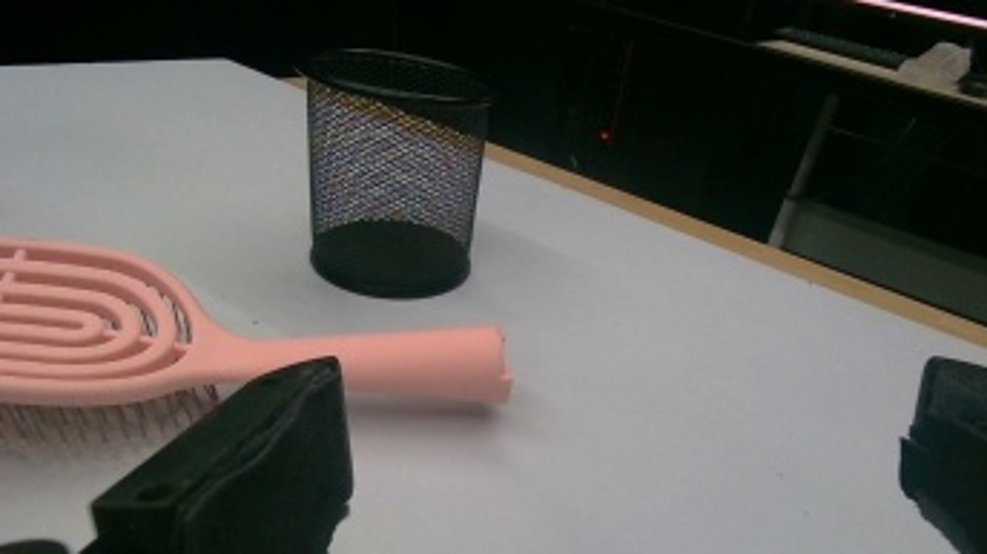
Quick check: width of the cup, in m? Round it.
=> 0.08 m
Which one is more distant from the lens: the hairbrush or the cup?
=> I'd go with the cup.
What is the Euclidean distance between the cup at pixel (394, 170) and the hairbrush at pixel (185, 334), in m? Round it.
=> Around 0.11 m, point to point.
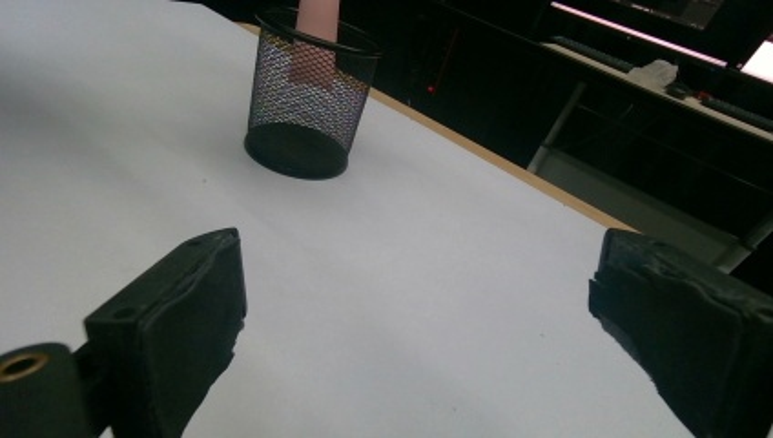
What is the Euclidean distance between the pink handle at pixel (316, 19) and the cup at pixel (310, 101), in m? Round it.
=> Around 0.07 m, point to point.
